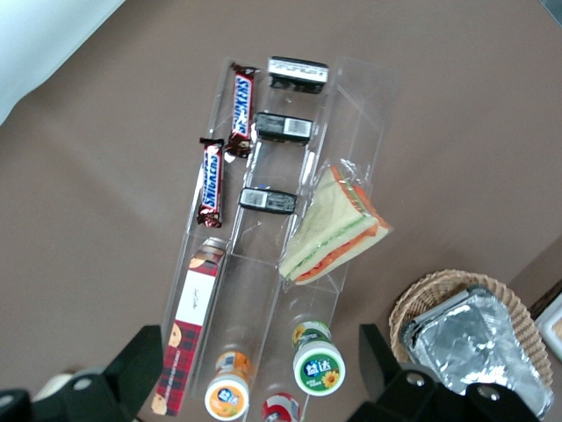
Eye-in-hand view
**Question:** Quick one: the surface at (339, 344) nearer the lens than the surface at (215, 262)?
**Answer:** no

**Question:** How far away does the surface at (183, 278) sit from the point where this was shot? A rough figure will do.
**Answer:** around 575 mm

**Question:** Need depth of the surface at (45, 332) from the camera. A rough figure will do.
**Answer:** around 580 mm

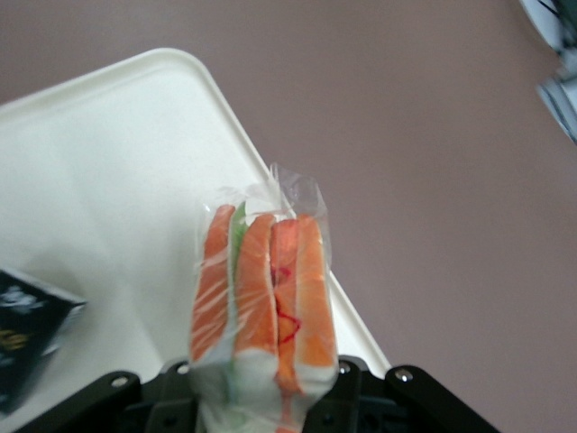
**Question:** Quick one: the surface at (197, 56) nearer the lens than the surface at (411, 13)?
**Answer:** yes

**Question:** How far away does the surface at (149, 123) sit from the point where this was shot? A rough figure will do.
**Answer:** around 281 mm

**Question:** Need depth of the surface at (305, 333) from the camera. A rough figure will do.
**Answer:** around 93 mm

